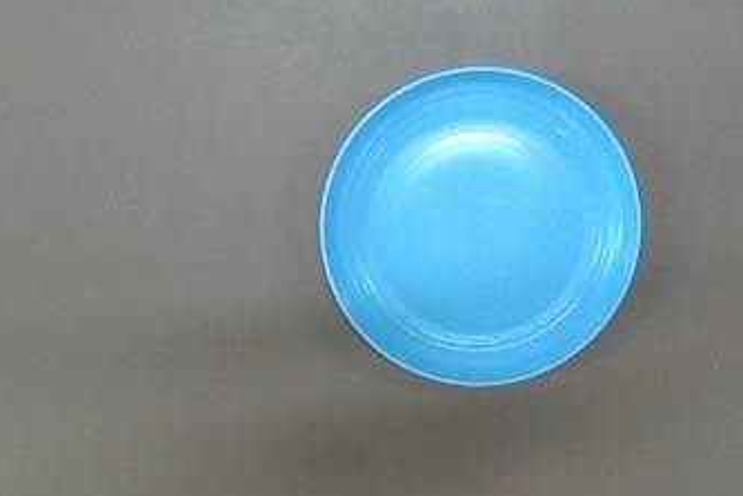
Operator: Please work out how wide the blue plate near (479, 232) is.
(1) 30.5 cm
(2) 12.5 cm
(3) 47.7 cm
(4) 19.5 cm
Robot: 4
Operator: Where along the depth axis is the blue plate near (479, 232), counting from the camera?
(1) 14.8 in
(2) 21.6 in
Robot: 2
